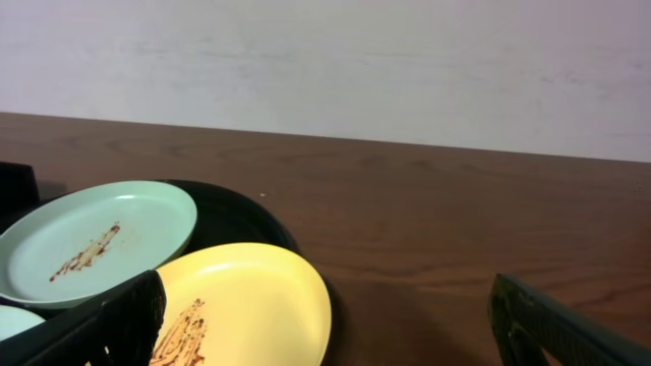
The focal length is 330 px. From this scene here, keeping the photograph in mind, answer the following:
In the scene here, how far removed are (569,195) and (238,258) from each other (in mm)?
469

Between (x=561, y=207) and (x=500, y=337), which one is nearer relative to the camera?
(x=500, y=337)

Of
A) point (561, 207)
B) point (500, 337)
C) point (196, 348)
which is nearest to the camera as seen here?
point (500, 337)

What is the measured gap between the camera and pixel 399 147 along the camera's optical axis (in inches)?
23.80

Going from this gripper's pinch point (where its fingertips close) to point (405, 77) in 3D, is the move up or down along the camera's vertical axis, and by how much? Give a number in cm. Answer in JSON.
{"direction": "up", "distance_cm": 20.6}

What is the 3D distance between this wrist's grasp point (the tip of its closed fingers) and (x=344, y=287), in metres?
0.23

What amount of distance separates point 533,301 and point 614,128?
0.65m

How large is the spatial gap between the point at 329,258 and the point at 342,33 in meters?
0.36

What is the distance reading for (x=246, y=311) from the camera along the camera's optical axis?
0.896ft

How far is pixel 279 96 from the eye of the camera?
0.59m

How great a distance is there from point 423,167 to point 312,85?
0.769 feet

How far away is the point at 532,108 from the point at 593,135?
119 mm

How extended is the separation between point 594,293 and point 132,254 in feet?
1.54

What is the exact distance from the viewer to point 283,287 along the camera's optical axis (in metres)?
0.29

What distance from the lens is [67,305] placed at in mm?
281

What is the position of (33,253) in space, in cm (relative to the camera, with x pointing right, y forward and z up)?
(-30.8, 34.8, -7.7)

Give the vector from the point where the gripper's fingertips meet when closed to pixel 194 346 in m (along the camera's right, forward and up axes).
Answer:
(-0.096, 0.152, -0.089)

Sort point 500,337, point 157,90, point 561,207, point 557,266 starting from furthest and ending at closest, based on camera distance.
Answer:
point 157,90
point 561,207
point 557,266
point 500,337

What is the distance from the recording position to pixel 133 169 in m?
0.51

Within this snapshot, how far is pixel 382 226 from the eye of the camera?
1.325 ft

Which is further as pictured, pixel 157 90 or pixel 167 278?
pixel 157 90

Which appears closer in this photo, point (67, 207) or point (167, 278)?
point (167, 278)

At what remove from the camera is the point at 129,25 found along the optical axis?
570mm

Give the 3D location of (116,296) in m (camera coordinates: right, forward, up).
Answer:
(-0.048, 0.076, -0.027)

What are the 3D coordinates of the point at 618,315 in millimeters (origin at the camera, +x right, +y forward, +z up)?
(269, 297, -122)

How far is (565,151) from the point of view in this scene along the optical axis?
1.875ft

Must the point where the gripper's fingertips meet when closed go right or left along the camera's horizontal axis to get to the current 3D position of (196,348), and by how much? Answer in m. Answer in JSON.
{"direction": "left", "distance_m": 0.094}
